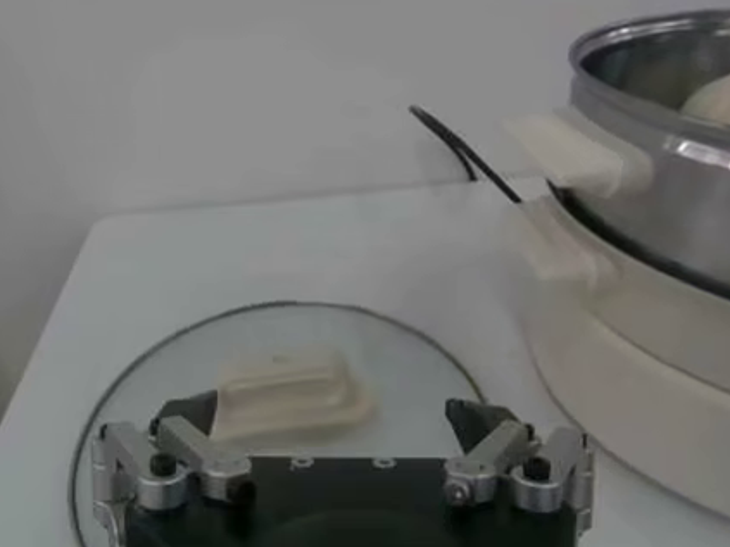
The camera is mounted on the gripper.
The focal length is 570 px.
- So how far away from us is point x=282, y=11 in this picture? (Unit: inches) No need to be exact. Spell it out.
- Twenty-two inches.
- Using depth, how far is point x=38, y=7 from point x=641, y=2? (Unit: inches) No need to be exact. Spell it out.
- Twenty-four inches.
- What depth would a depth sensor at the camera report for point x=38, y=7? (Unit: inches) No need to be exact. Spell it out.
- Twenty inches.
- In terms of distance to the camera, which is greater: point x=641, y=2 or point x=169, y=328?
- Point x=641, y=2.
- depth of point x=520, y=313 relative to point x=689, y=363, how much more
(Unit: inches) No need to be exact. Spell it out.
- Seven inches.
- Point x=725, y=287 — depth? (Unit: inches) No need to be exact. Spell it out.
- Eleven inches.
